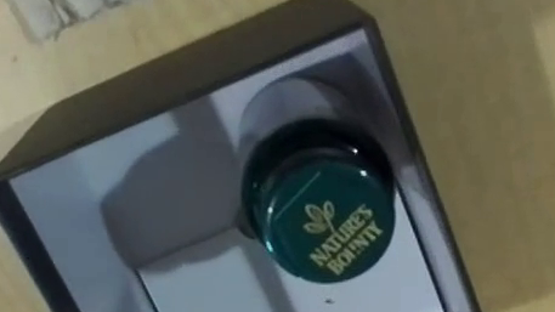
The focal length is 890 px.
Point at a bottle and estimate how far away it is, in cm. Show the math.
Location: (318, 189)
Endpoints: (242, 181), (392, 181)
Size in the image = 392 − 242 = 150 px
True size ≈ 4.7 cm
Depth = focal length × true size ÷ size in the image = 890 × 4.7 ÷ 150 = 27.9 cm
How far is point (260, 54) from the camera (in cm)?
26.1
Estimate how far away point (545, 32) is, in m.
0.351
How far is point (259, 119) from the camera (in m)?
0.349
